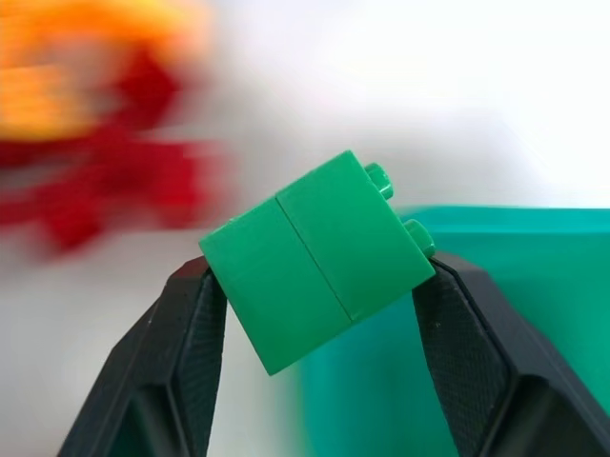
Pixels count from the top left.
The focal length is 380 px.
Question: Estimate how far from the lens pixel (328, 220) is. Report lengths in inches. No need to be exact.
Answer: Maybe 3 in.

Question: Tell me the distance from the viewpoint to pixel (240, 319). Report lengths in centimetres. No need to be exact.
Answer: It's 8 cm away.

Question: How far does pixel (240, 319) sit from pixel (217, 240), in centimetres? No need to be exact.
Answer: Around 2 cm.

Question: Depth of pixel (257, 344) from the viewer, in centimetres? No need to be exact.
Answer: I'd estimate 8 cm.

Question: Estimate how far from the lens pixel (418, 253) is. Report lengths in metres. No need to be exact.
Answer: Depth: 0.08 m.

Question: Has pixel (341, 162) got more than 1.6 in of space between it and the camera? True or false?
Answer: True.

